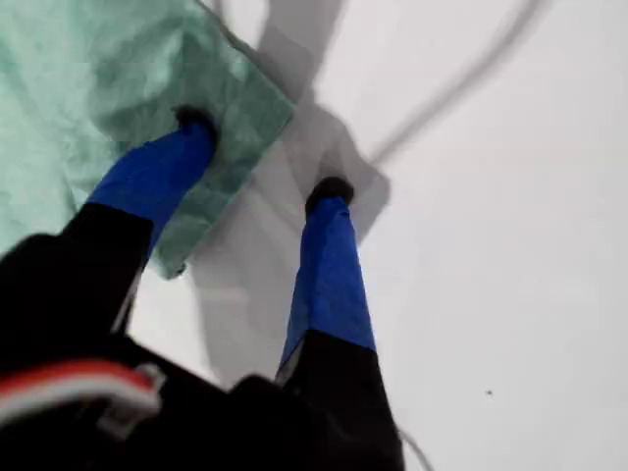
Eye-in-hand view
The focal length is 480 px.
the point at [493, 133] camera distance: 178 mm
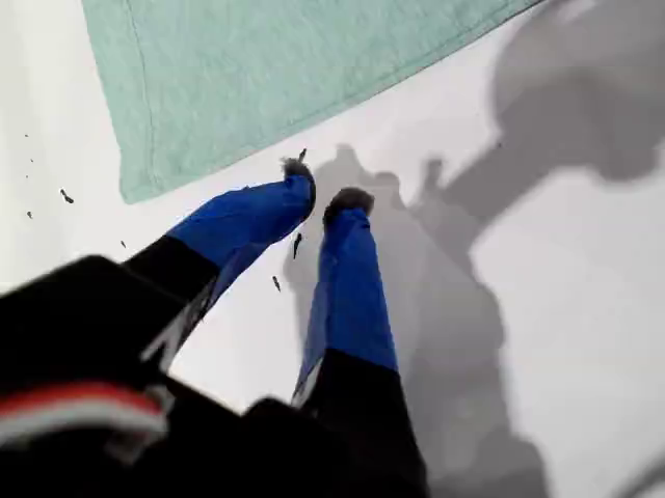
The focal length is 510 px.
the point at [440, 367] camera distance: 189 mm
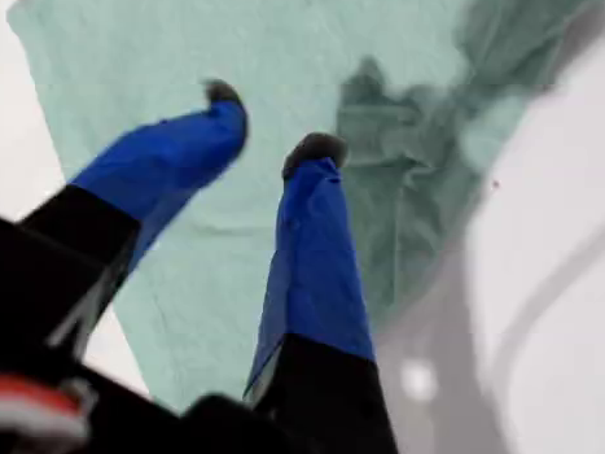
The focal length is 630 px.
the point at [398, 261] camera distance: 329 mm
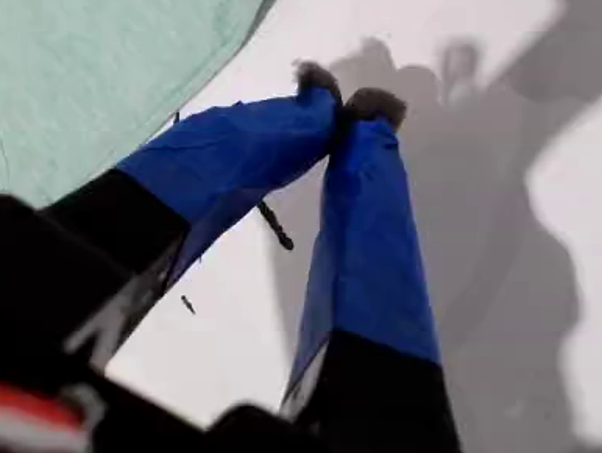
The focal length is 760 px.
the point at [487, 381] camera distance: 197 mm
